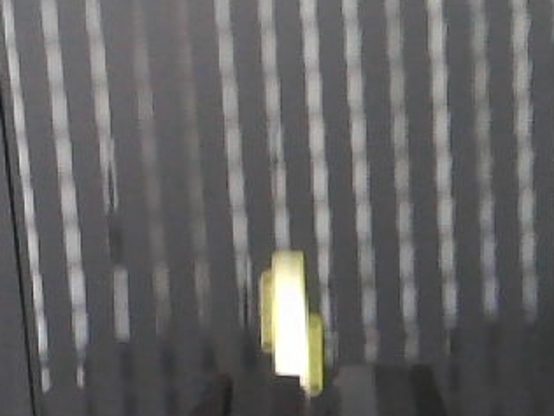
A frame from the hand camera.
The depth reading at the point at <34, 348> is 33.1 centimetres.
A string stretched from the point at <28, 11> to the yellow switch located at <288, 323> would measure 14.6 centimetres.
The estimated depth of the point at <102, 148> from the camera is 31.1 centimetres.
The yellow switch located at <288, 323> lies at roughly 33.2 centimetres from the camera.
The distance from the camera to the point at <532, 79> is 30.8 centimetres.
